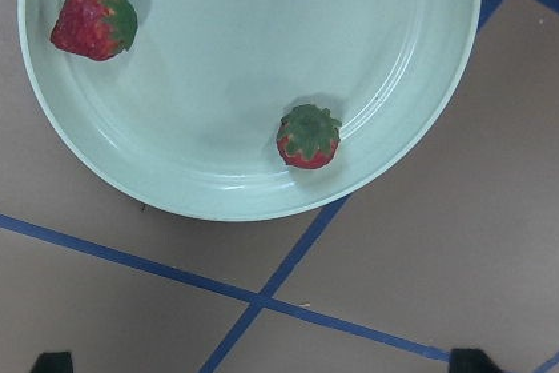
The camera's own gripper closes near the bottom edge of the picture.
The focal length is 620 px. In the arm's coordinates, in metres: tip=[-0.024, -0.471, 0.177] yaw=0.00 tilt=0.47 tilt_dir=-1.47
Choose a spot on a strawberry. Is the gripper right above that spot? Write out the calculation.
Strawberry: at (95, 27)
Where the gripper would land: (223, 65)
Error right in the picture ≈ -0.054 m
Error up in the picture ≈ 0.032 m
Picture right, in the arm's axes = (cos(yaw), sin(yaw)) = (cos(0.00), sin(0.00)) = (1.000, 0.000)
Picture up, in the arm's axes = (-sin(yaw), cos(yaw)) = (0.000, 1.000)
Move = error right × picture right + error up × picture up = -0.054 × (1.000, 0.000) + 0.032 × (0.000, 1.000) = (-0.054, 0.032) m
Goal = tip + move = (-0.024, -0.471) + (-0.054, 0.032) = (-0.078, -0.439) m
Distance to move = √((-0.054)² + 0.032²) = 0.063 m
Lined up (within 0.02 m)? 0.063 ≥ 0.02, so no
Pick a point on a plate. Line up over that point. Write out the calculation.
Plate: at (276, 0)
Where the gripper would land: (223, 65)
Error right in the picture ≈ 0.024 m
Error up in the picture ≈ 0.030 m
Picture right, in the arm's axes = (cos(yaw), sin(yaw)) = (cos(0.00), sin(0.00)) = (1.000, 0.000)
Picture up, in the arm's axes = (-sin(yaw), cos(yaw)) = (0.000, 1.000)
Move = error right × picture right + error up × picture up = 0.024 × (1.000, 0.000) + 0.030 × (0.000, 1.000) = (0.024, 0.030) m
Goal = tip + move = (-0.024, -0.471) + (0.024, 0.030) = (0.000, -0.441) m
Distance to move = √(0.024² + 0.030²) = 0.038 m
Already lined up (within 0.02 m)? 0.038 ≥ 0.02, so no
